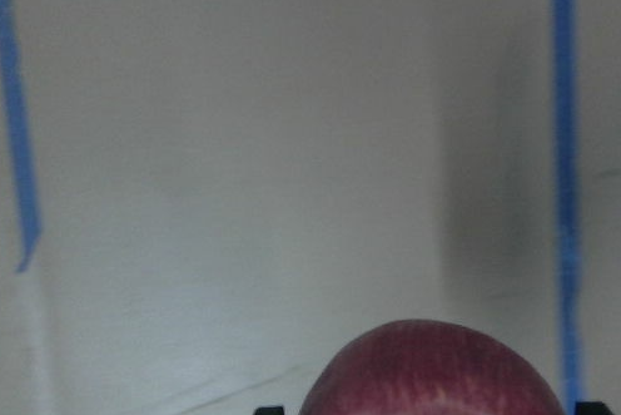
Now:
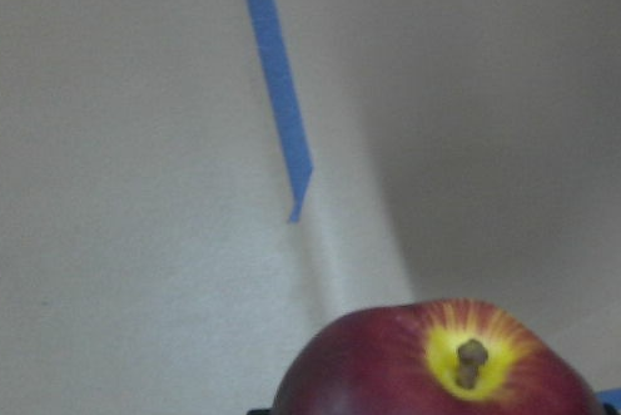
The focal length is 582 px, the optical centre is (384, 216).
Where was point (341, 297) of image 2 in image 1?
[129, 327]
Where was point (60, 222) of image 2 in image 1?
out of view
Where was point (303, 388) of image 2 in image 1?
moved
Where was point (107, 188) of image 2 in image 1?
out of view
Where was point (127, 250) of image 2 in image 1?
out of view
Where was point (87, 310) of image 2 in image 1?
out of view
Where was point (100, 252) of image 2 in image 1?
out of view
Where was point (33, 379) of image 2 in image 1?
out of view
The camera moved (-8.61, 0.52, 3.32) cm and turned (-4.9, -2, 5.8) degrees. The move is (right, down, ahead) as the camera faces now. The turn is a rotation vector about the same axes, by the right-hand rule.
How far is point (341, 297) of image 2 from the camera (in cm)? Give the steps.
Match in image 1: (129, 327)
Lens distortion: small
Without the rotation = (129, 327) rotated by (4.9, 2, -5.8) degrees = (166, 298)
Parallax in x = 166 - 341 = -175 px
Pixels from centre = 166 - 384 = -218 px
Depth = (focal length * move right - pixels from centre * move ahead) / parallax = (582 * (-8.61) - (-218) * 3.32) / (-175) = (-5011.02 - (-723.76)) / (-175) = -4287.26 / (-175) = 24.5 cm
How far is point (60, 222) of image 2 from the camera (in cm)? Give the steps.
Match in image 1: out of view, so can't triangulate
Estimated depth: about 24.2 cm
